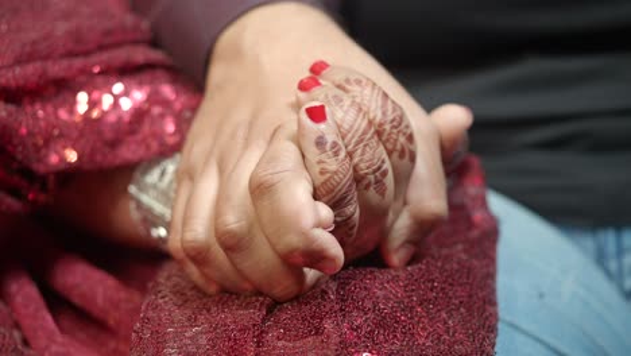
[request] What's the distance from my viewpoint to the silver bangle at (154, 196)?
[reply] About 62.5 cm.
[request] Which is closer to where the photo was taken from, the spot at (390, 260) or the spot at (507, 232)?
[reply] The spot at (390, 260).
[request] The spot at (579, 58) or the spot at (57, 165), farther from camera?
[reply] The spot at (579, 58).
